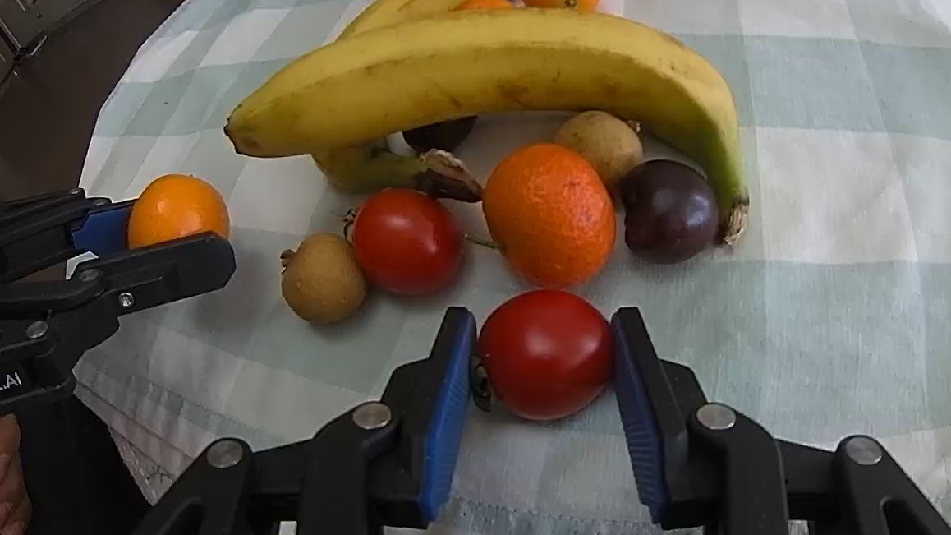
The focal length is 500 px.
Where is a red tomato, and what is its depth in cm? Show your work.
Location: (545, 354)
Endpoints: (487, 379), (610, 328)
Size in pixels = √((610 - 487)² + (379 - 328)²) = 133 px
True size ≈ 3.1 cm
Distance from the camera = focal length · true size / size in pixels = 500 · 3.1 / 133 = 11.7 cm
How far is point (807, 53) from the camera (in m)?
0.181
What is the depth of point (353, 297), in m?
0.142
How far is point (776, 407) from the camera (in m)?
0.111
